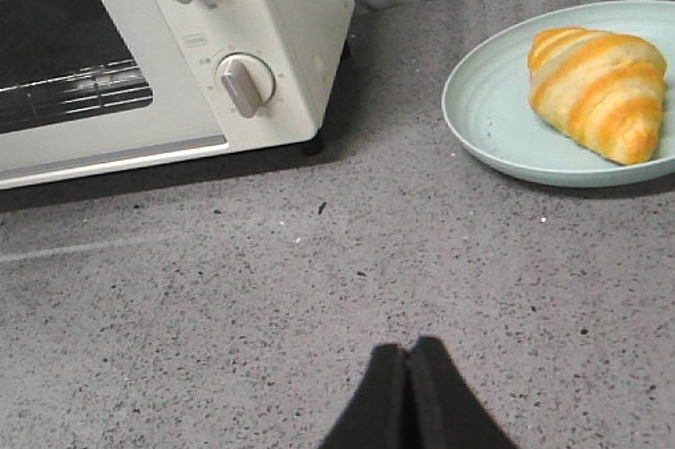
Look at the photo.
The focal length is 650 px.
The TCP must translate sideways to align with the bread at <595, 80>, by 4 inches right.
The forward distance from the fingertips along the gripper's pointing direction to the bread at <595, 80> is 11 inches.
